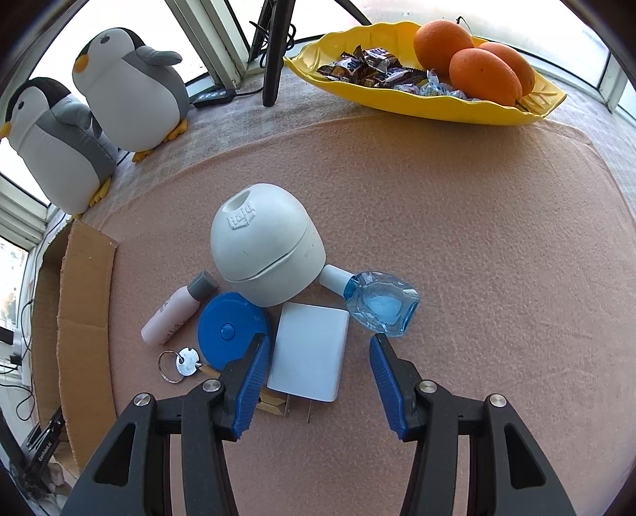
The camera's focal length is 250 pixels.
For this photo, is the pink bottle or the wooden clothespin closer to the camera?
Answer: the wooden clothespin
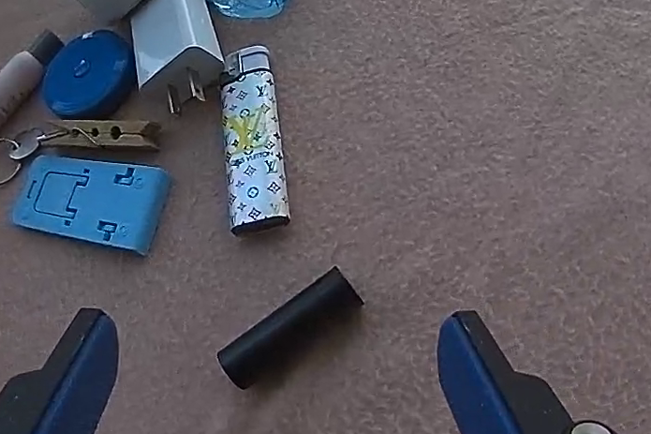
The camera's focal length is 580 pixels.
For this photo, is the black cylinder or the white charger closer to the camera?
Answer: the black cylinder
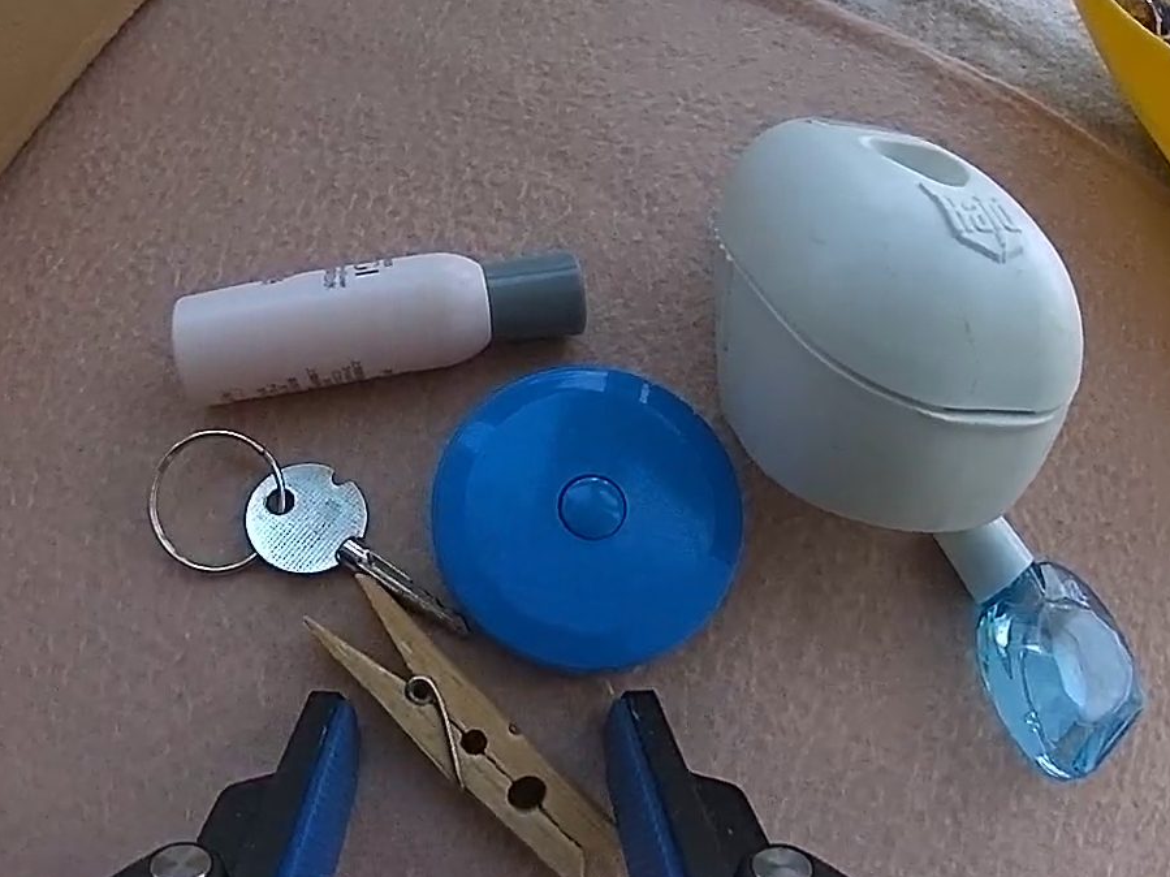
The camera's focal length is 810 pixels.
For this photo, is the wooden clothespin or the white egg-shaped container closer to the camera?
Answer: the white egg-shaped container
